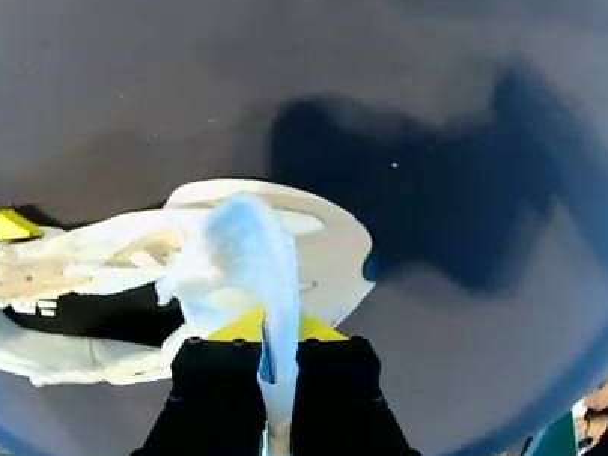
**I'd like the distance from the camera to the surface at [261, 100].**
Its depth is about 18.1 cm.

**The surface at [372, 95] is it farther from camera than the surface at [465, 413]?**
Nope

**Report the depth value at the surface at [103, 241].**
Around 15.7 cm.

**How far does the surface at [197, 98] lie from the point of view of this shot?**
17.7 cm or so.

